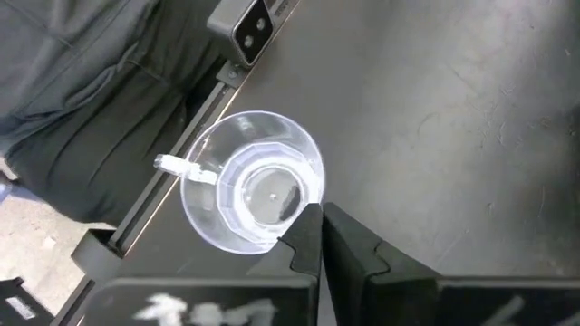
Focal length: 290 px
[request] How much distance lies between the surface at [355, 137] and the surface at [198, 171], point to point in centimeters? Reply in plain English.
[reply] Straight line: 13 centimetres.
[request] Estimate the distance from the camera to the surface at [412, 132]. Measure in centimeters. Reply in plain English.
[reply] Roughly 23 centimetres from the viewpoint.
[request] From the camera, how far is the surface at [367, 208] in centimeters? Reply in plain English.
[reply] Roughly 22 centimetres.
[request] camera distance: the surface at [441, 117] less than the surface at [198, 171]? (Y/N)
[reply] N
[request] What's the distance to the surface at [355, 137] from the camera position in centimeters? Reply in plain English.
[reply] Close to 23 centimetres.
